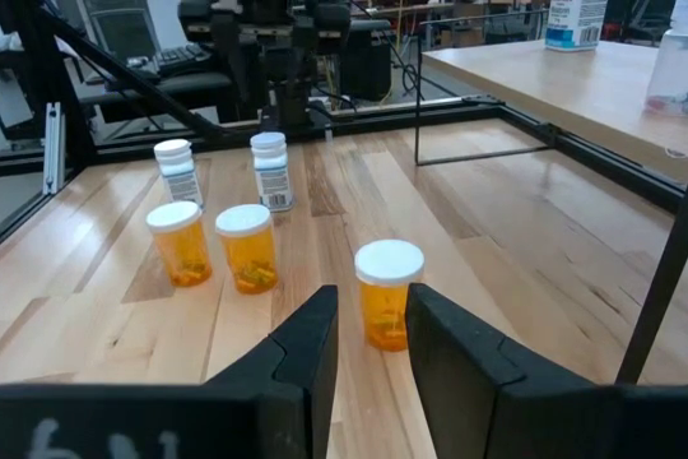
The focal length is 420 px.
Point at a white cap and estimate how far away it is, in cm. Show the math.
Position in the image: (389, 260)
Endpoints: (354, 263), (423, 263)
Size in pixels = 423 - 354 = 69 px
Physical size ≈ 4.4 cm
Depth = focal length · physical size / size in pixels = 420 · 4.4 / 69 = 26.8 cm
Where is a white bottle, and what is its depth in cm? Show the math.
Position in the image: (268, 142)
Endpoints: (266, 133), (277, 210)
Size in pixels = √((277 - 266)² + (210 - 133)²) = 78 px
Physical size ≈ 9.0 cm
Depth = focal length · physical size / size in pixels = 420 · 9.0 / 78 = 48.5 cm
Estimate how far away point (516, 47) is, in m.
0.466
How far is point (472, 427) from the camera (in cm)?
6.6
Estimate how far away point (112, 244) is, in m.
0.461
